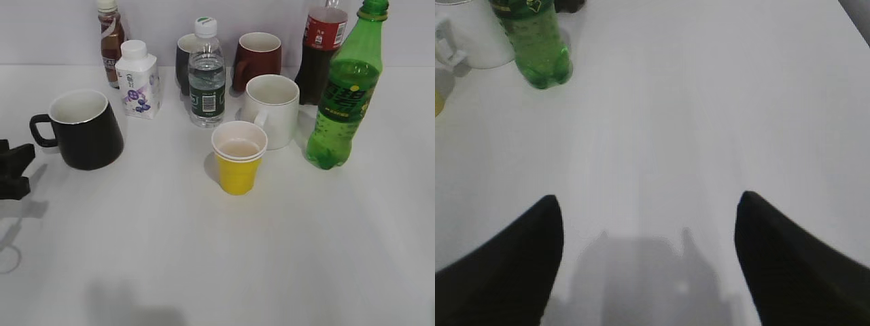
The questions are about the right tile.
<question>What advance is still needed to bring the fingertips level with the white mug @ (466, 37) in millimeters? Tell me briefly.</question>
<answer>280 mm from the fingertips.</answer>
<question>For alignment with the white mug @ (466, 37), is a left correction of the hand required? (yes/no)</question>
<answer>yes</answer>
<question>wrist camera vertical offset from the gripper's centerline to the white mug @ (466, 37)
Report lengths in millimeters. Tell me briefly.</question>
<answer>Target offset 35 mm up.</answer>
